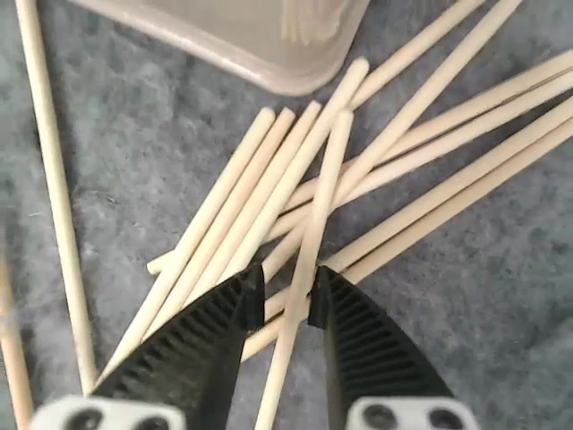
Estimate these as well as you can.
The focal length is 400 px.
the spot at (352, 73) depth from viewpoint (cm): 14
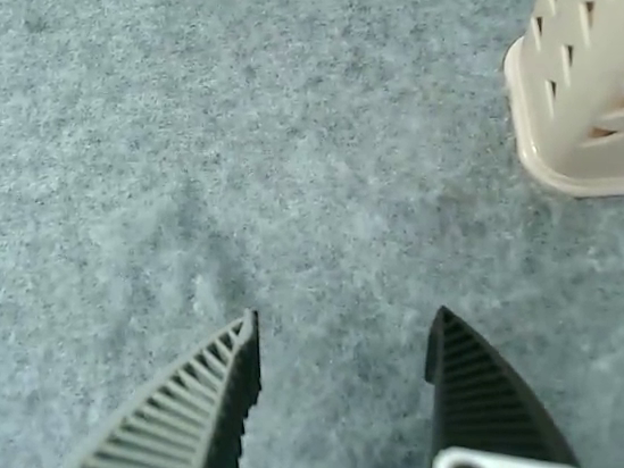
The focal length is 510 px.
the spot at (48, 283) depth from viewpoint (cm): 19
